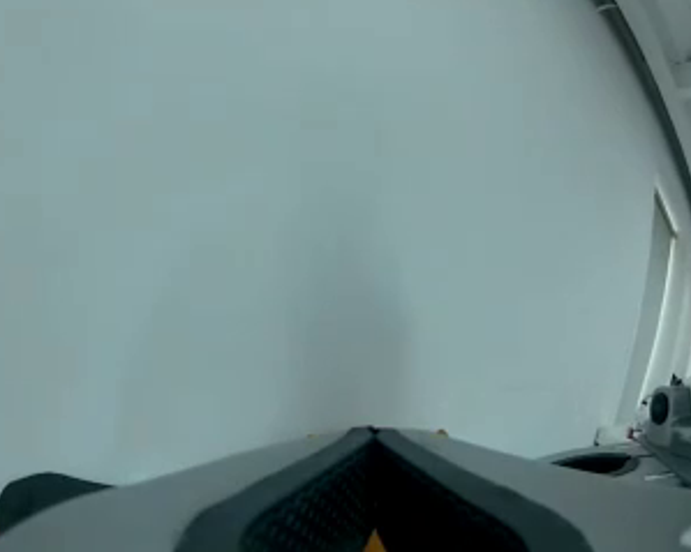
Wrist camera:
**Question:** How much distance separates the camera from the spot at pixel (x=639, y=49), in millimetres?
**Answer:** 1315 mm

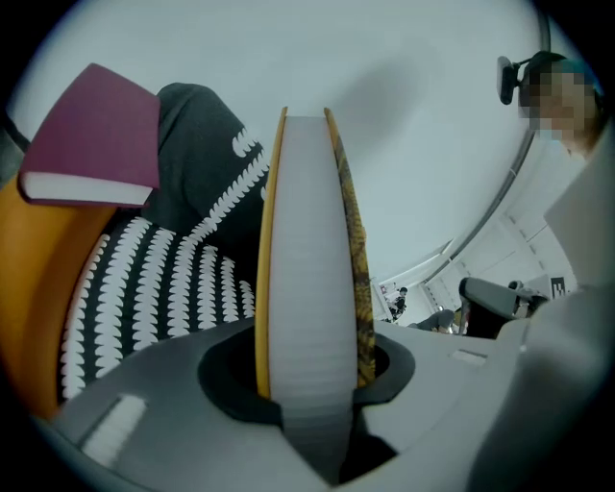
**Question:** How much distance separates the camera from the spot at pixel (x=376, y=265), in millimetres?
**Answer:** 1279 mm

